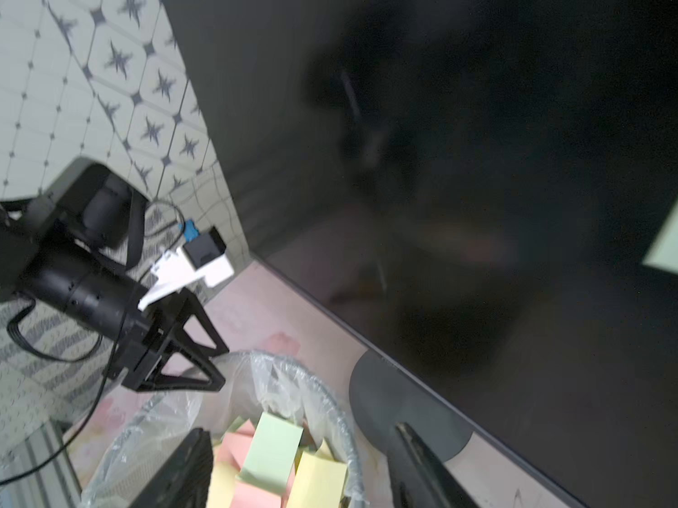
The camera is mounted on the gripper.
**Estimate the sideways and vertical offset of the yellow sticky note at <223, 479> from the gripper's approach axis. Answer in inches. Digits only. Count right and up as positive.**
[-3.1, -9.6]

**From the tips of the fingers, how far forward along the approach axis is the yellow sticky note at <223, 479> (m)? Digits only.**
0.131

